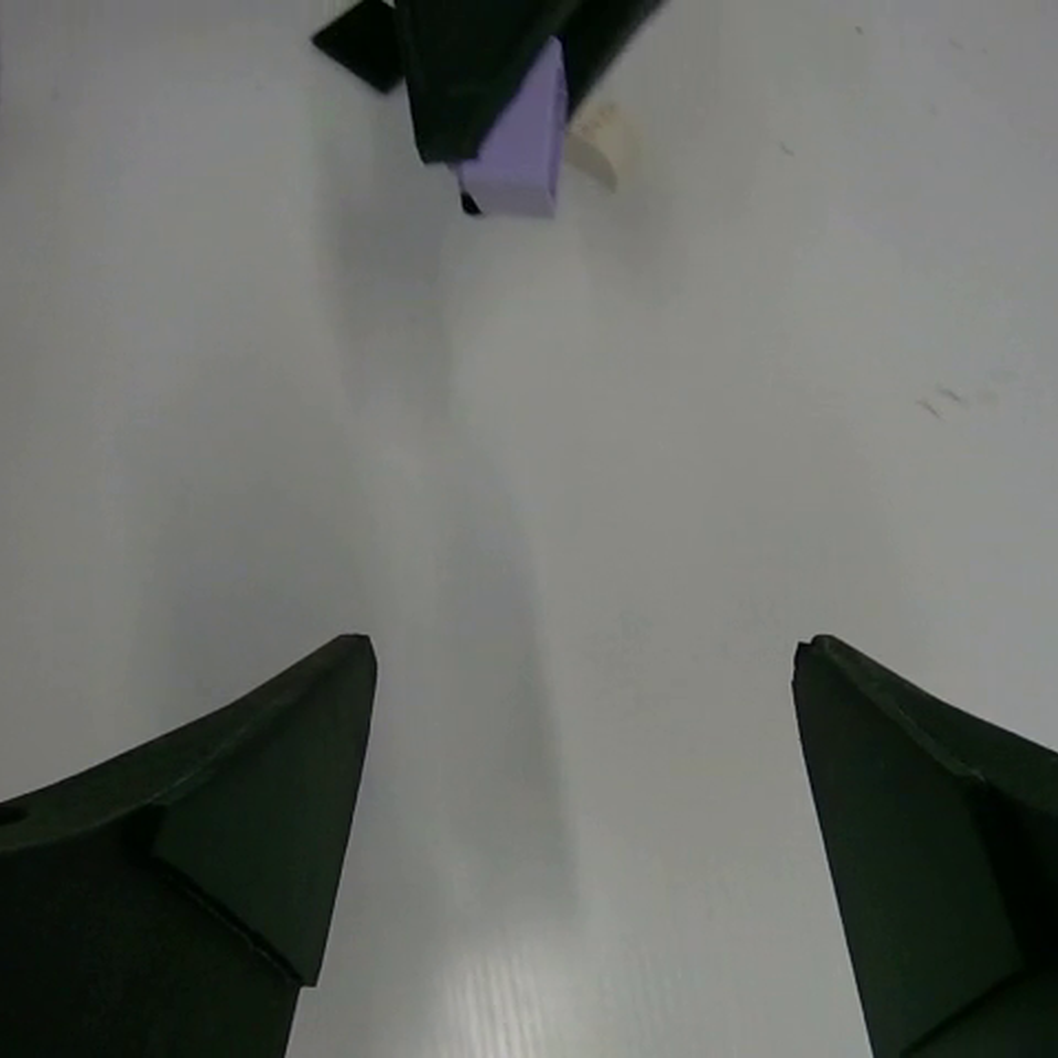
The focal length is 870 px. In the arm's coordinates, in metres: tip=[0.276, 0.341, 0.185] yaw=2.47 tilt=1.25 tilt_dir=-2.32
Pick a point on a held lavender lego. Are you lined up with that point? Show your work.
Held lavender lego: pixel (521, 155)
Spot straight below the gripper: (477, 793)
Offset right in the picture: about -0.013 m, ignoring height (the point only appears right of the landing spot because of the viewpoint)
Offset up in the picture: about 0.115 m
Picture right, in the arm's axes = (cos(yaw), sin(yaw)) = (cos(2.47), sin(2.47)) = (-0.783, 0.622)
Picture up, in the arm's axes = (-sin(yaw), cos(yaw)) = (-0.622, -0.783)
Move = offset right * picture right + offset up * picture up = -0.013 * (-0.783, 0.622) + 0.115 * (-0.622, -0.783) = (-0.061, -0.098) m
Target = tip + move = (0.276, 0.341) + (-0.061, -0.098) = (0.215, 0.243) m
Distance to move = sqrt((-0.061)^2 + (-0.098)^2) = 0.115 m
Lined up (within 0.02 m)? 0.115 >= 0.02, so no
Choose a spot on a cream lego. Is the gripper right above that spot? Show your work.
Cream lego: pixel (600, 146)
Spot straight below the gripper: (477, 793)
Offset right in the picture: about 0.047 m
Offset up in the picture: about 0.315 m
Picture right, in the arm's axes = (cos(yaw), sin(yaw)) = (cos(2.47), sin(2.47)) = (-0.783, 0.622)
Picture up, in the arm's axes = (-sin(yaw), cos(yaw)) = (-0.622, -0.783)
Move = offset right * picture right + offset up * picture up = 0.047 * (-0.783, 0.622) + 0.315 * (-0.622, -0.783) = (-0.233, -0.217) m
Target = tip + move = (0.276, 0.341) + (-0.233, -0.217) = (0.043, 0.124) m
Distance to move = sqrt((-0.233)^2 + (-0.217)^2) = 0.318 m
Lined up (within 0.02 m)? 0.318 >= 0.02, so no
